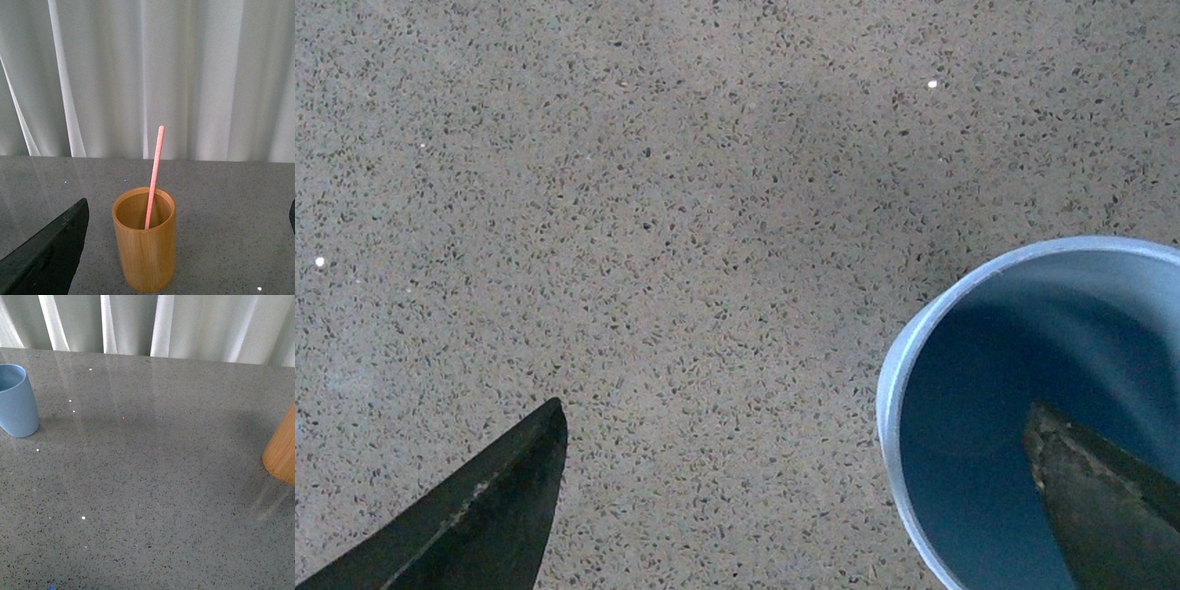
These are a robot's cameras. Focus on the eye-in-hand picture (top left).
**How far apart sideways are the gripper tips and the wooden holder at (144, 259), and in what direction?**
1.3 inches left

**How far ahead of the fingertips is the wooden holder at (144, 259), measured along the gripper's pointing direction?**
4.8 inches

